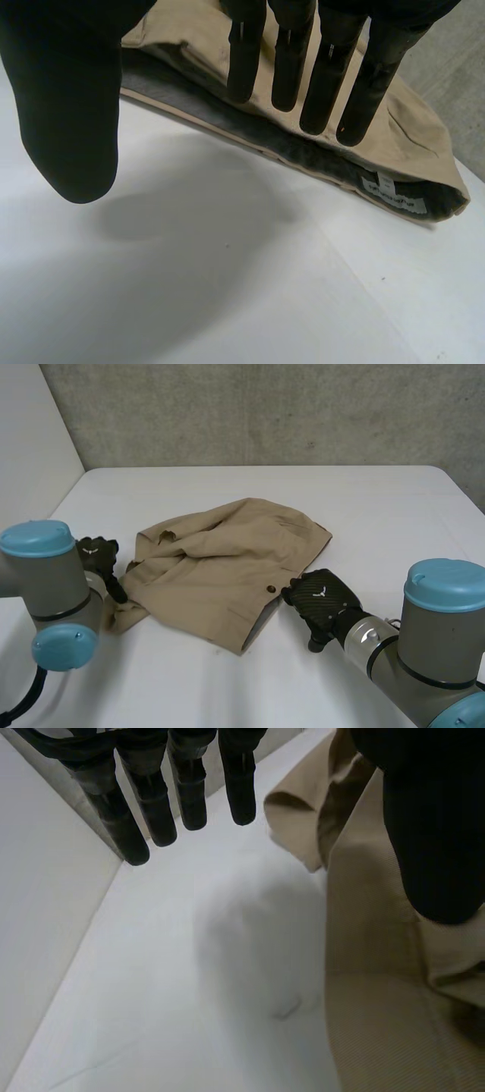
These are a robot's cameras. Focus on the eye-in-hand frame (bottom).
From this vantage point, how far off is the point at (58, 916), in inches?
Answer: 16.2 in
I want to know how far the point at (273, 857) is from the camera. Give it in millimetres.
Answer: 256 mm
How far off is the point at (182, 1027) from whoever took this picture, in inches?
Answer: 6.8 in
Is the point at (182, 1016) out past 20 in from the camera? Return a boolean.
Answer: false
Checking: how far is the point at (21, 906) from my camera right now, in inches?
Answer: 14.4 in
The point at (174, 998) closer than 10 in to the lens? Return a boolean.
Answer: true
